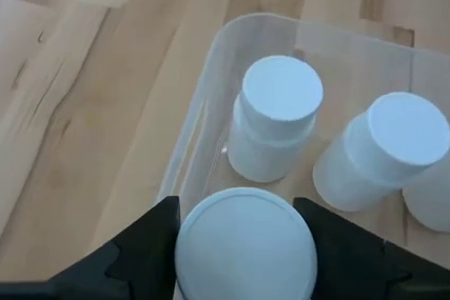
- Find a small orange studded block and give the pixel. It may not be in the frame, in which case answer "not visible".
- not visible
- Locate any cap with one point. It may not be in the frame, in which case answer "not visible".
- x=230, y=224
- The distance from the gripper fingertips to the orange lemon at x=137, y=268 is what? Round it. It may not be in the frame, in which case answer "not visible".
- not visible
